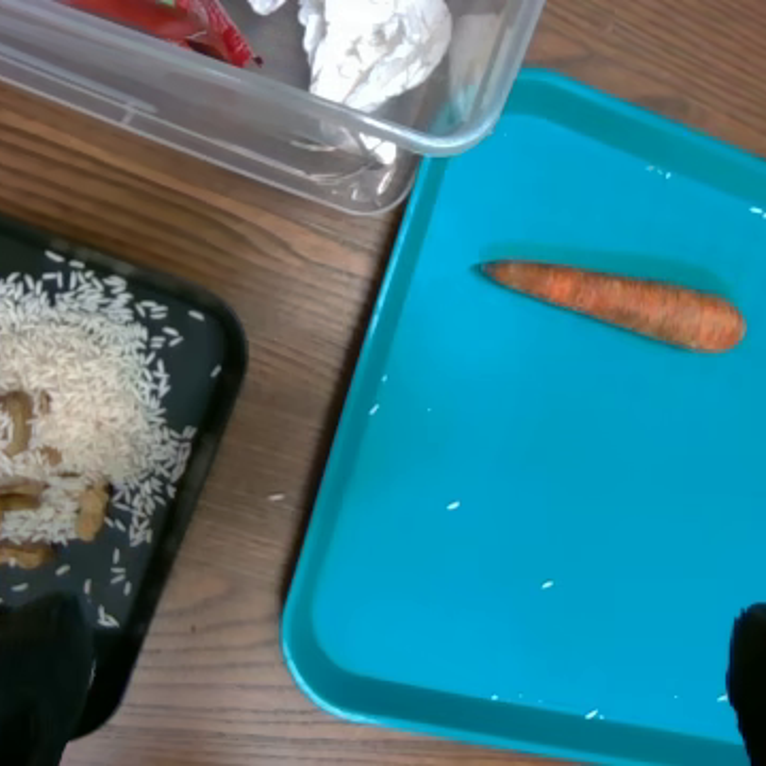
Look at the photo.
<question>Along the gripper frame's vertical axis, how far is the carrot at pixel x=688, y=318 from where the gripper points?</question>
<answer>Down by 37 millimeters</answer>
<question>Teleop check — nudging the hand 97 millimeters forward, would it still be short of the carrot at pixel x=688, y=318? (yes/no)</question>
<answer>Yes</answer>
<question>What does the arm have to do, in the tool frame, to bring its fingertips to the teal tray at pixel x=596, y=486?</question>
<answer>Right by 91 millimeters, down by 121 millimeters, forward by 211 millimeters</answer>
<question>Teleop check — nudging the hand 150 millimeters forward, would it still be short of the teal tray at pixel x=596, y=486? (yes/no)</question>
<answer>Yes</answer>
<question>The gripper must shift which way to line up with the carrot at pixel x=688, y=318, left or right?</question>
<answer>Right</answer>
